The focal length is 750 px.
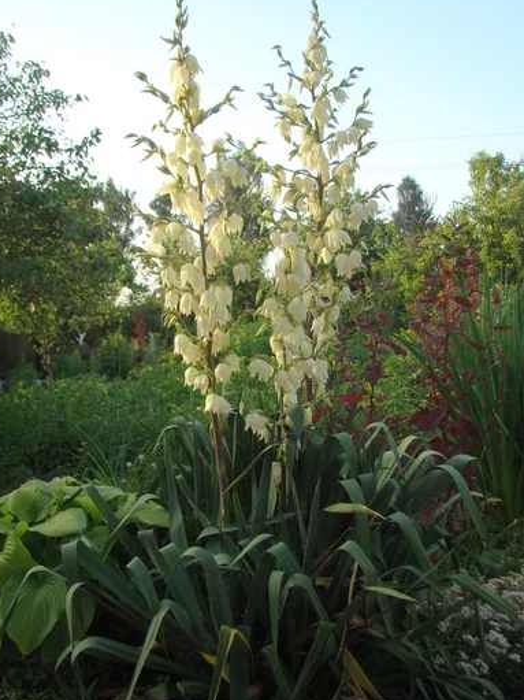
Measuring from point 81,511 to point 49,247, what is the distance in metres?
3.95

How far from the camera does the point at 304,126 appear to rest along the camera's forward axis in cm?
304

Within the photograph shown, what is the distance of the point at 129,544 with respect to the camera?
2.77m

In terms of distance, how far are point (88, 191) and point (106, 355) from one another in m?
11.0

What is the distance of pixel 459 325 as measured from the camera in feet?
13.9

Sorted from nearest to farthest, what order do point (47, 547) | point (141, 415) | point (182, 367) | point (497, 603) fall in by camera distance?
point (497, 603) < point (47, 547) < point (141, 415) < point (182, 367)

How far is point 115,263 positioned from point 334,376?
334 cm

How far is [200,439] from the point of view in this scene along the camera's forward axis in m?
3.14

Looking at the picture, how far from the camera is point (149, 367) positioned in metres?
8.51

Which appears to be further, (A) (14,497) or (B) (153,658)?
(A) (14,497)

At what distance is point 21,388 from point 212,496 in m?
4.36

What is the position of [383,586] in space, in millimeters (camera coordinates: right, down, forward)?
(396, 770, 2430)

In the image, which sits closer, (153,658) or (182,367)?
(153,658)

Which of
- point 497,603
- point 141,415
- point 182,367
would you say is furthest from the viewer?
point 182,367

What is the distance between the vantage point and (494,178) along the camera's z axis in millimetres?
23344

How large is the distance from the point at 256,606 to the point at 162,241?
128 cm

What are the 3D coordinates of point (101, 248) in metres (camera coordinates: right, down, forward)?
(-1.47, -0.93, 6.89)

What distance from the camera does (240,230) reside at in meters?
2.60

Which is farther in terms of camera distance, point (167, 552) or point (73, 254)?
point (73, 254)

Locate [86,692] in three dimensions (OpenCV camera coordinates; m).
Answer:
(-0.59, 1.15, 2.52)

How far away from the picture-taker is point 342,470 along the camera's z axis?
2.77 m

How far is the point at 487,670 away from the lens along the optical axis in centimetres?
244

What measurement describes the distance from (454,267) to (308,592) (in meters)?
2.39
